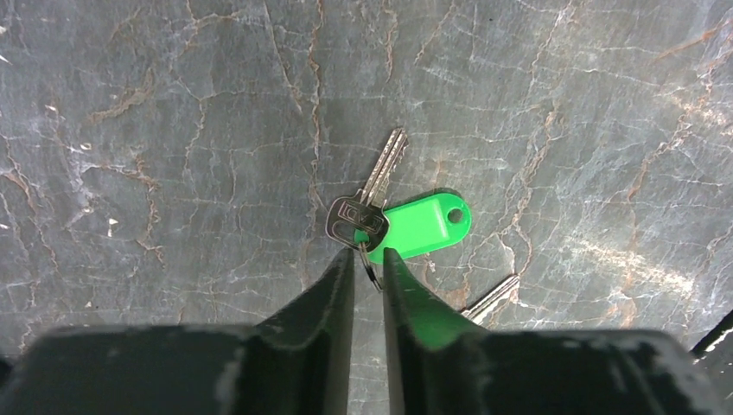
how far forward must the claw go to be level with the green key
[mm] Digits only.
11
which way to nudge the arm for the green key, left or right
right
